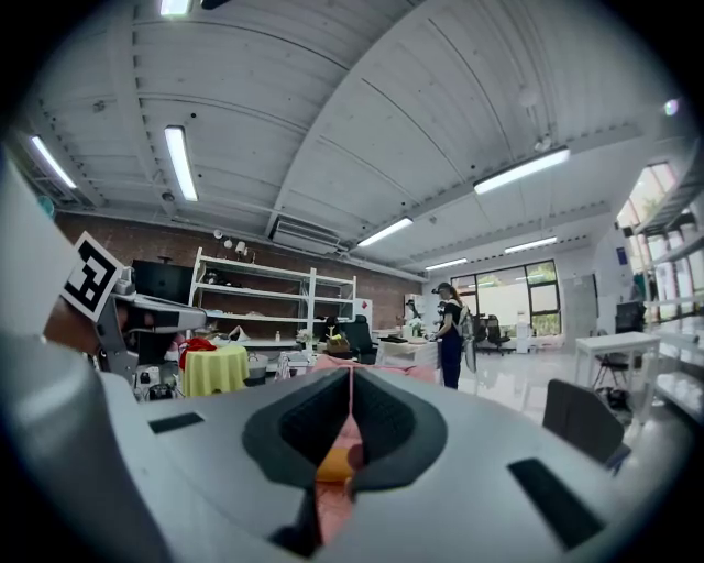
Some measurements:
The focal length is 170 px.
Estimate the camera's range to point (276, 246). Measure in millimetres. 3236 mm
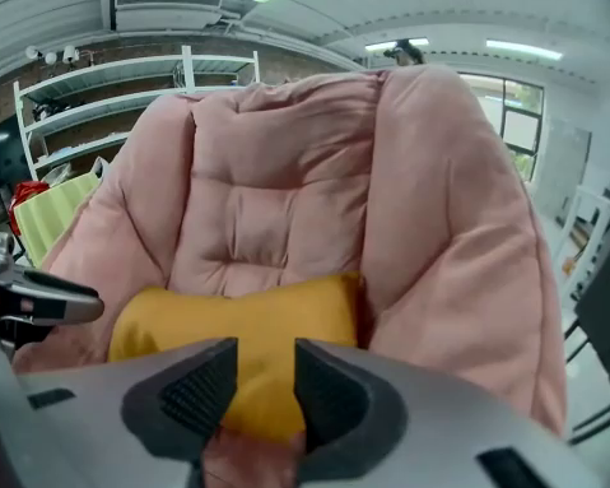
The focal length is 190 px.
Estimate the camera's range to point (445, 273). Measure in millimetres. 147 mm
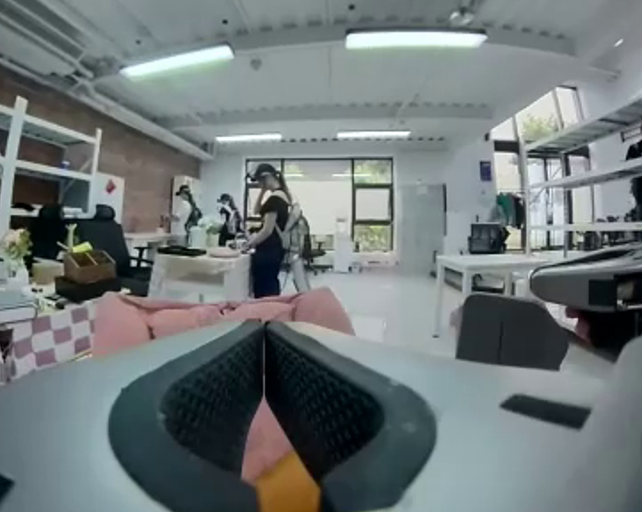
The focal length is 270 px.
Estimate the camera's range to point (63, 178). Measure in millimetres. 2030 mm
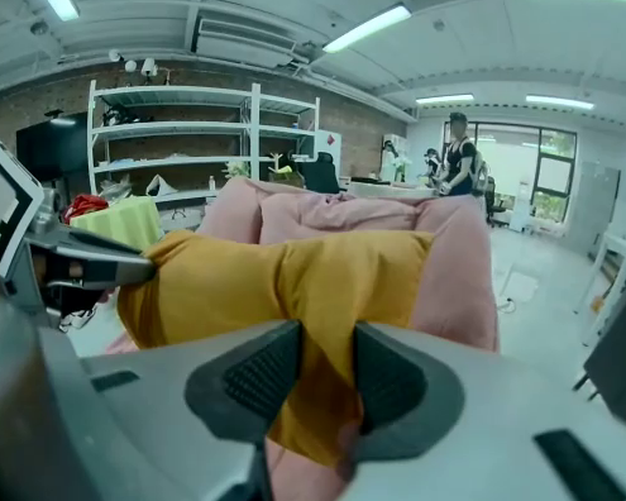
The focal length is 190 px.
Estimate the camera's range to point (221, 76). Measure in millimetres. 1944 mm
